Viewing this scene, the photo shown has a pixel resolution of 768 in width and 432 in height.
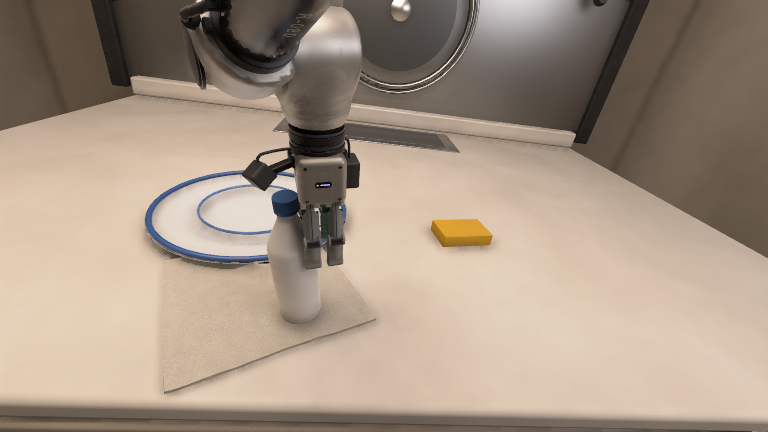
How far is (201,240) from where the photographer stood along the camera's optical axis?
0.647m

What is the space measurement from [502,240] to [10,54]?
3099mm

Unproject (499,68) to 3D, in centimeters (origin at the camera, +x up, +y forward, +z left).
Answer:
(82.9, 182.6, -64.9)

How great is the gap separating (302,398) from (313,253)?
18.6cm

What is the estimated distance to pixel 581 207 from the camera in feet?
3.639

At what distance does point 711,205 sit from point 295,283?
277.8 cm

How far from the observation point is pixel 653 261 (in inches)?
33.40

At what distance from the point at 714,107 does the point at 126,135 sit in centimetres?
325.0

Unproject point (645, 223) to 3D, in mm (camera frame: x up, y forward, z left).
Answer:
(-25, 1062, -854)

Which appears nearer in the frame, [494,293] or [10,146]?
[494,293]

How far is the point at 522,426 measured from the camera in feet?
1.490

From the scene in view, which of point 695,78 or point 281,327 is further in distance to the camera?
point 695,78

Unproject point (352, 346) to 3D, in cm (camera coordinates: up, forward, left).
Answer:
(-19.9, 49.4, 4.8)

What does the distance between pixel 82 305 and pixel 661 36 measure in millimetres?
3487

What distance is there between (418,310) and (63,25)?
3.096 meters

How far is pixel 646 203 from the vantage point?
123.2 centimetres

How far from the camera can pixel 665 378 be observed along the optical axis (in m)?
0.521

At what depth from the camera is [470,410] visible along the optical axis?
43.4 centimetres

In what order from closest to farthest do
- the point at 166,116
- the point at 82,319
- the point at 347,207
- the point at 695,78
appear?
the point at 82,319, the point at 347,207, the point at 166,116, the point at 695,78

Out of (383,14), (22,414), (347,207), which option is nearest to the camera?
(22,414)

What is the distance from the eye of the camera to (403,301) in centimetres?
59.4

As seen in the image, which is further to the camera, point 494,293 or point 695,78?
point 695,78

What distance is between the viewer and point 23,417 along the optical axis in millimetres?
391
